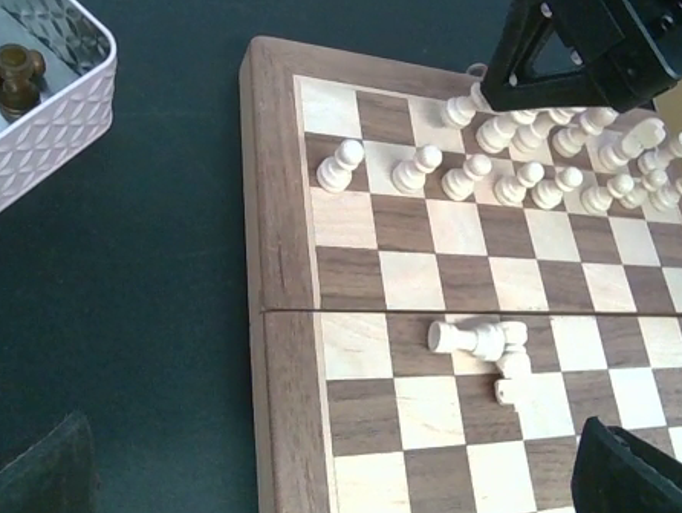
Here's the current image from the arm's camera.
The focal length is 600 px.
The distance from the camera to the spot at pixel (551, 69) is 40.8 cm.
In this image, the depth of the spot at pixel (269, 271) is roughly 25.1 cm.
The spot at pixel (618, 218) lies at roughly 35.0 cm from the camera.
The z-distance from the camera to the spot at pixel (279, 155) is 27.5 cm.
